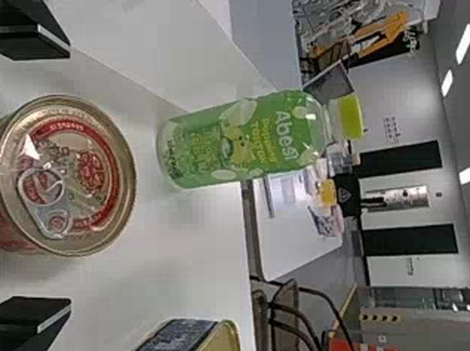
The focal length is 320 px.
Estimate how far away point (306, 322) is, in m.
1.298
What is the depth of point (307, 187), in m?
1.136
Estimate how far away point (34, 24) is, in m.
0.117
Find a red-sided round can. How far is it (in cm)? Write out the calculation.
Position in the image: (48, 166)
Edge pixels: (48, 97), (48, 252)
Size in pixels = 252 − 97 = 155 px
True size ≈ 6.9 cm
Depth = focal length × true size ÷ size in pixels = 320 × 6.9 ÷ 155 = 14.2 cm
